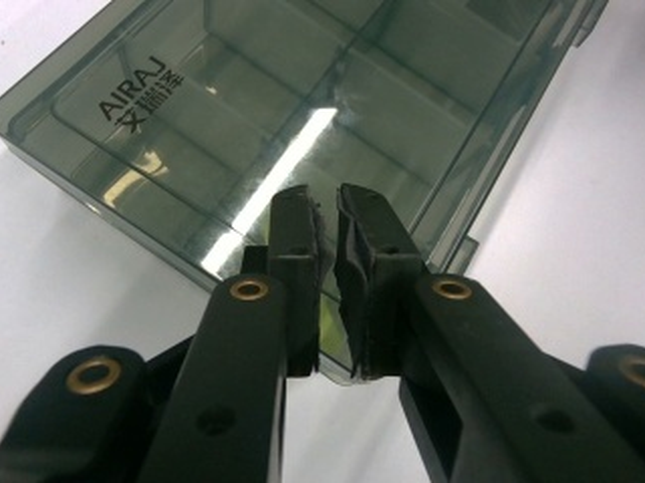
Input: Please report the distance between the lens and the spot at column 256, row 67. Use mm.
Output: 193 millimeters
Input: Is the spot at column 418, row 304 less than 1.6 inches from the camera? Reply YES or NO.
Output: NO
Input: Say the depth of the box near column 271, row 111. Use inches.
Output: 7 inches
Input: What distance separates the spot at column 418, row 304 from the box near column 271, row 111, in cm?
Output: 14 centimeters
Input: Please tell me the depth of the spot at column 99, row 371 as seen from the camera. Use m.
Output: 0.06 meters
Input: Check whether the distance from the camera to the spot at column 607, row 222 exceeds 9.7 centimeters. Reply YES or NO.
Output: YES
